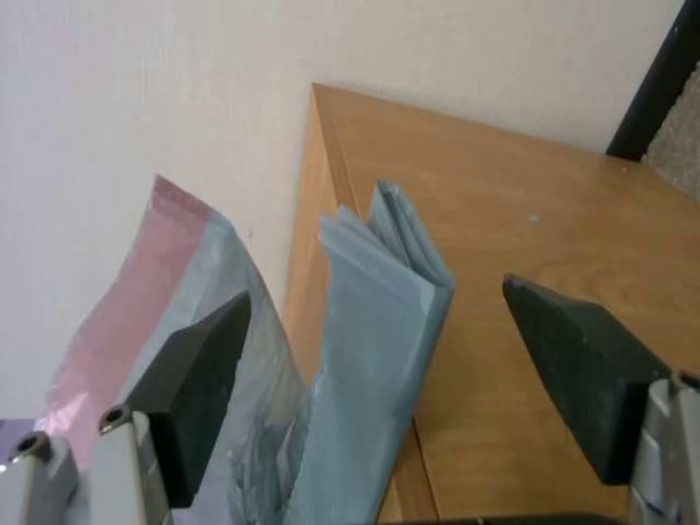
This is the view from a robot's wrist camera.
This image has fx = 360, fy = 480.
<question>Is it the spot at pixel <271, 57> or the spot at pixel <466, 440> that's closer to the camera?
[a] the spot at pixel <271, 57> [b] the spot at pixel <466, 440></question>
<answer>b</answer>
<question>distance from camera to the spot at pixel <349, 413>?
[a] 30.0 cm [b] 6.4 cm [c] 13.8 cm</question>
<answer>c</answer>
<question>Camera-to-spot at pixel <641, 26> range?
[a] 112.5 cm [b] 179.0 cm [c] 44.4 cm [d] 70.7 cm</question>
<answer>c</answer>
